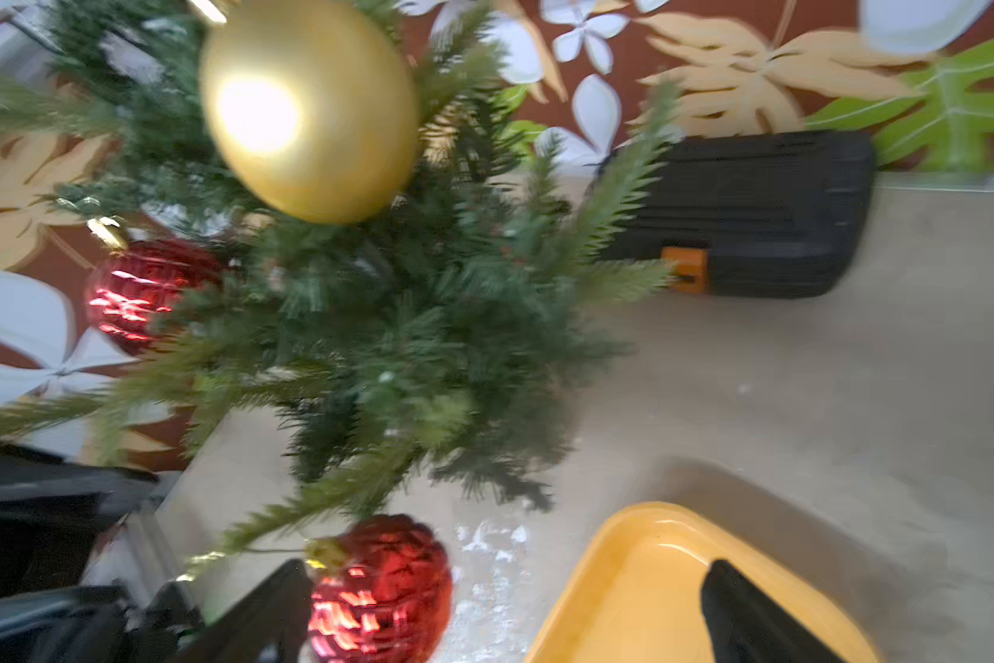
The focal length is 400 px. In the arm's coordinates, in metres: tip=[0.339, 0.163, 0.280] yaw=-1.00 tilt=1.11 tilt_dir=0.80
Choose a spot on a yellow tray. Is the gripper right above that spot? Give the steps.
Yellow tray: at (621, 652)
Spot straight below the gripper: (658, 629)
Error right in the picture ≈ -0.030 m
Error up in the picture ≈ -0.013 m
Picture right, in the arm's axes = (cos(yaw), sin(yaw)) = (cos(-1.00), sin(-1.00)) = (0.540, -0.841)
Picture up, in the arm's axes = (-sin(yaw), cos(yaw)) = (0.841, 0.540)
Move = error right × picture right + error up × picture up = -0.030 × (0.540, -0.841) + (-0.013) × (0.841, 0.540) = (-0.027, 0.018) m
Target = tip + move = (0.339, 0.163) + (-0.027, 0.018) = (0.312, 0.181) m
Distance to move = √((-0.027)² + 0.018²) = 0.032 m
Lined up (within 0.02 m)? 0.032 ≥ 0.02, so no
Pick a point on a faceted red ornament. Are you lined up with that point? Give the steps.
Faceted red ornament: at (379, 617)
Spot straight below the gripper: (658, 629)
Error right in the picture ≈ -0.061 m
Error up in the picture ≈ -0.005 m (measured in the arm's xy plane; from this camera angle, the point appears above the landing spot)
Picture right, in the arm's axes = (cos(yaw), sin(yaw)) = (cos(-1.00), sin(-1.00)) = (0.540, -0.841)
Picture up, in the arm's axes = (-sin(yaw), cos(yaw)) = (0.841, 0.540)
Move = error right × picture right + error up × picture up = -0.061 × (0.540, -0.841) + (-0.005) × (0.841, 0.540) = (-0.037, 0.049) m
Target = tip + move = (0.339, 0.163) + (-0.037, 0.049) = (0.302, 0.212) m
Distance to move = √((-0.037)² + 0.049²) = 0.061 m
Lined up (within 0.02 m)? 0.061 ≥ 0.02, so no
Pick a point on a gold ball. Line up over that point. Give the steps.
Gold ball: at (308, 95)
Spot straight below the gripper: (658, 629)
Error right in the picture ≈ -0.021 m
Error up in the picture ≈ 0.093 m
Picture right, in the arm's axes = (cos(yaw), sin(yaw)) = (cos(-1.00), sin(-1.00)) = (0.540, -0.841)
Picture up, in the arm's axes = (-sin(yaw), cos(yaw)) = (0.841, 0.540)
Move = error right × picture right + error up × picture up = -0.021 × (0.540, -0.841) + 0.093 × (0.841, 0.540) = (0.067, 0.068) m
Target = tip + move = (0.339, 0.163) + (0.067, 0.068) = (0.406, 0.231) m
Distance to move = √(0.067² + 0.068²) = 0.095 m
Lined up to begin with (within 0.02 m)? 0.095 ≥ 0.02, so no
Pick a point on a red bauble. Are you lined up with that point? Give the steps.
Red bauble: at (142, 278)
Spot straight below the gripper: (658, 629)
Error right in the picture ≈ -0.139 m
Error up in the picture ≈ 0.102 m
Picture right, in the arm's axes = (cos(yaw), sin(yaw)) = (cos(-1.00), sin(-1.00)) = (0.540, -0.841)
Picture up, in the arm's axes = (-sin(yaw), cos(yaw)) = (0.841, 0.540)
Move = error right × picture right + error up × picture up = -0.139 × (0.540, -0.841) + 0.102 × (0.841, 0.540) = (0.011, 0.172) m
Target = tip + move = (0.339, 0.163) + (0.011, 0.172) = (0.350, 0.335) m
Distance to move = √(0.011² + 0.172²) = 0.172 m
Lined up (within 0.02 m)? 0.172 ≥ 0.02, so no
